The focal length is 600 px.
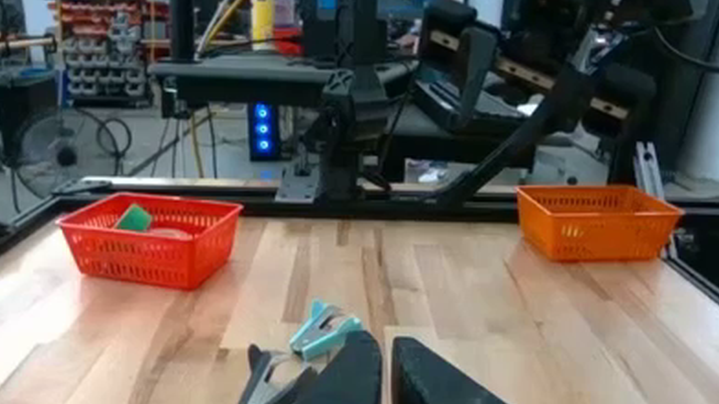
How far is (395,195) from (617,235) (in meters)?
0.27

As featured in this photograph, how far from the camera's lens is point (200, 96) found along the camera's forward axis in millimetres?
1077

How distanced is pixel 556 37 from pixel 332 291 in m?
0.28

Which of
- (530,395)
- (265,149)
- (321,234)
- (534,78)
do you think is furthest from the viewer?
(265,149)

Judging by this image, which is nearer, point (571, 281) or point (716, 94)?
point (571, 281)

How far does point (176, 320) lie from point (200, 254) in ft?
0.25

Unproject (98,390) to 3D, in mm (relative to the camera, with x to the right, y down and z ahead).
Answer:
(-178, 127, 384)

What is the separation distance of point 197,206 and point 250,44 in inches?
31.49

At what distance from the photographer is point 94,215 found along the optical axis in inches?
22.99

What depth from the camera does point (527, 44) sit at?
0.50m

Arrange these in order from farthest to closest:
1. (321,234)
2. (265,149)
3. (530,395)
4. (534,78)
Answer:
(265,149) > (321,234) > (534,78) > (530,395)

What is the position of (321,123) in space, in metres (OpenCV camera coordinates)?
(-0.048, -0.095, 0.745)

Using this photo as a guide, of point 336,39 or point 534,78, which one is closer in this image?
point 534,78

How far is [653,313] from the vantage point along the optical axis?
1.748 ft

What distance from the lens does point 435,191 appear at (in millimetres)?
761

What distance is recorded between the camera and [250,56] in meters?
1.24

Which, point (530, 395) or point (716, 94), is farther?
point (716, 94)

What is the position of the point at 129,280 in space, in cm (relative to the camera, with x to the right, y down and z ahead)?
(-21.8, 7.4, 54.6)

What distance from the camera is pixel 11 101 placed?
10.317ft

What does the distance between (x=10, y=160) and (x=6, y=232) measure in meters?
2.82

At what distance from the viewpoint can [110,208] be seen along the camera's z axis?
1.958 feet

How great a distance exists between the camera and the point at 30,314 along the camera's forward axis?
18.60 inches

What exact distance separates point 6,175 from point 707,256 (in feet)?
10.97
